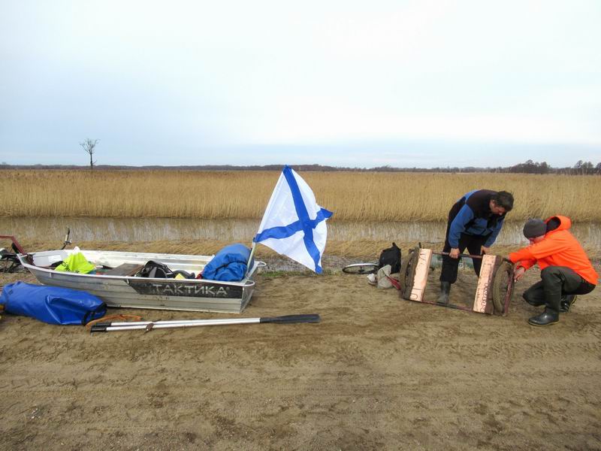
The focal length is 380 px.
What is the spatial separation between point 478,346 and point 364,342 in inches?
44.8

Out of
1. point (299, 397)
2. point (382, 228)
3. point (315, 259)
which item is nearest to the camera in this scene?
point (299, 397)

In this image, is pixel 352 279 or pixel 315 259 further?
pixel 352 279

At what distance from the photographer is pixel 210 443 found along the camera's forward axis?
102 inches

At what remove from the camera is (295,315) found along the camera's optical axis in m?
4.46

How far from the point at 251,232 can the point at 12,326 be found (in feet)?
23.5

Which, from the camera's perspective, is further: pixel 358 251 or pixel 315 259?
pixel 358 251

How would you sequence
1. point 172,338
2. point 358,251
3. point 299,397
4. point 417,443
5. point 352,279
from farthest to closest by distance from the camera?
point 358,251
point 352,279
point 172,338
point 299,397
point 417,443

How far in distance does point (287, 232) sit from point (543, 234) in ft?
9.57

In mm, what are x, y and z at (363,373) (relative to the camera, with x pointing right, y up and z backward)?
(552, -1299, -3383)

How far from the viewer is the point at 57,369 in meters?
3.44

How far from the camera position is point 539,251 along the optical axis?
4250 mm

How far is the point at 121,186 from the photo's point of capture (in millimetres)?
13406

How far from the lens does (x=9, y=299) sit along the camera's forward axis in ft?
14.5

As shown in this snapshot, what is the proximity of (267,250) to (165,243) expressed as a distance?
2622mm

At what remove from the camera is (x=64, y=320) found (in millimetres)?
4258

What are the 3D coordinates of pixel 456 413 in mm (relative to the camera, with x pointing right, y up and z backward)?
(1163, -1404, -2869)

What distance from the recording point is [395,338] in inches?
158

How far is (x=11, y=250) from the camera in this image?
742 cm

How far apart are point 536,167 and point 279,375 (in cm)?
4521

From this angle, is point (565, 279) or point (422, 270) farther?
point (422, 270)

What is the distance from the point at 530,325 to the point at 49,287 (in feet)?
18.2

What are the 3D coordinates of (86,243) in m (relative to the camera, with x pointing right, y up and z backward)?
(-5.16, -0.44, -9.25)
